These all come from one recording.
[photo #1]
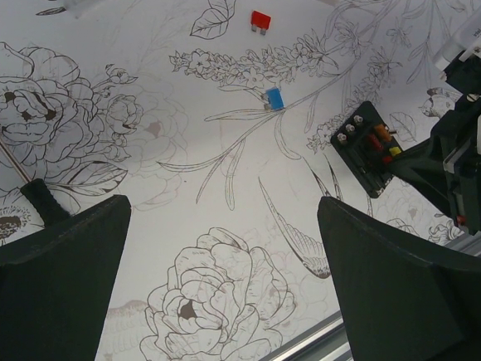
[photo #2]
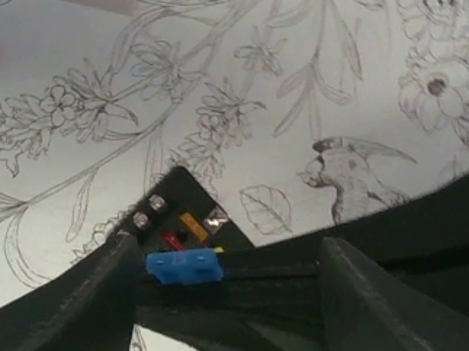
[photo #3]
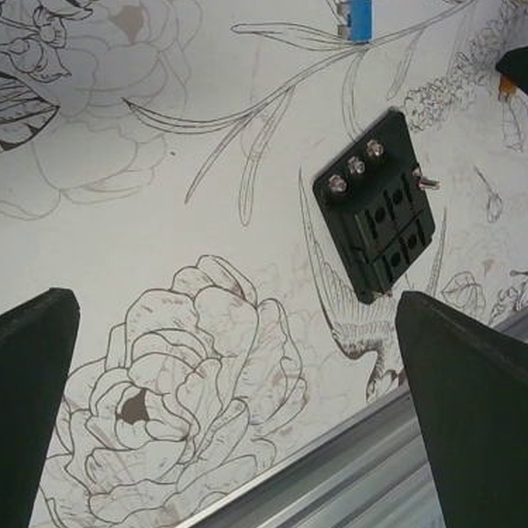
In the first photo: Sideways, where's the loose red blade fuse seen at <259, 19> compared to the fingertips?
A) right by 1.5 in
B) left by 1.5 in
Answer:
A) right by 1.5 in
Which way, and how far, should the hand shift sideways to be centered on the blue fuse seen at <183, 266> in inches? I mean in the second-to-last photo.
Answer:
Left by 0.3 in
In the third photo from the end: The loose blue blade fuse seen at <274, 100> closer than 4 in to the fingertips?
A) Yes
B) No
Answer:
B) No
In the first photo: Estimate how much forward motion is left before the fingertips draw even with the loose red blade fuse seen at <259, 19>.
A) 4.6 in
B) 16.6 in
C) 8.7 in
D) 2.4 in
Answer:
C) 8.7 in
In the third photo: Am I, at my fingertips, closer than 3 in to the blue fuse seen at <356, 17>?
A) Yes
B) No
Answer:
B) No
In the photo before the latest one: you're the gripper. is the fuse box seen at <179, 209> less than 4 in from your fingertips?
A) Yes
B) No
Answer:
B) No
